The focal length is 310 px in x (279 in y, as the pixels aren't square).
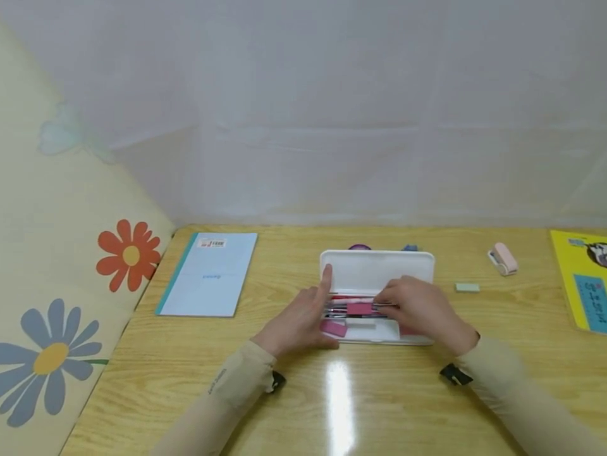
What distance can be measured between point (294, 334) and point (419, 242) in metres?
0.345

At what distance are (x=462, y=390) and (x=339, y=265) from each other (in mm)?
290

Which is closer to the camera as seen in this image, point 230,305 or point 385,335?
point 385,335

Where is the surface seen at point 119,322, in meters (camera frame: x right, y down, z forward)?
(-0.319, 0.183, 0.583)

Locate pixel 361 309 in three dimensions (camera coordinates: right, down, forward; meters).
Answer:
(0.103, 0.160, 0.541)

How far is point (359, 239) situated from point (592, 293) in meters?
0.447

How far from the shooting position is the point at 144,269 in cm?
64.1

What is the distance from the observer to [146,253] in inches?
25.42

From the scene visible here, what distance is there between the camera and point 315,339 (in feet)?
1.551

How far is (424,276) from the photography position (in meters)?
0.527

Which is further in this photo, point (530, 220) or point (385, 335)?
point (530, 220)

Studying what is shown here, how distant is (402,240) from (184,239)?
0.477 m

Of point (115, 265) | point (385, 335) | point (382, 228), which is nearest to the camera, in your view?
point (385, 335)

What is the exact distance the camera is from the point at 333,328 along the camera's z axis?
52.5 cm

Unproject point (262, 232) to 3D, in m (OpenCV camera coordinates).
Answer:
(-0.089, 0.012, 0.701)

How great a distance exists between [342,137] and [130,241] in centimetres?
44.0

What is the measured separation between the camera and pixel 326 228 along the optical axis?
69.7 cm

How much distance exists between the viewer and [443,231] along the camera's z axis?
2.128 feet

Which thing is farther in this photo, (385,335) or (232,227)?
(232,227)

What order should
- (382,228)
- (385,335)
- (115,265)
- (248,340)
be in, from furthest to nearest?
1. (382,228)
2. (115,265)
3. (385,335)
4. (248,340)

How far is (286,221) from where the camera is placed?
27.48 inches

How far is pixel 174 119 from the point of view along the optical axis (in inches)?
20.31

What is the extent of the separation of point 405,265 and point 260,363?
0.954ft
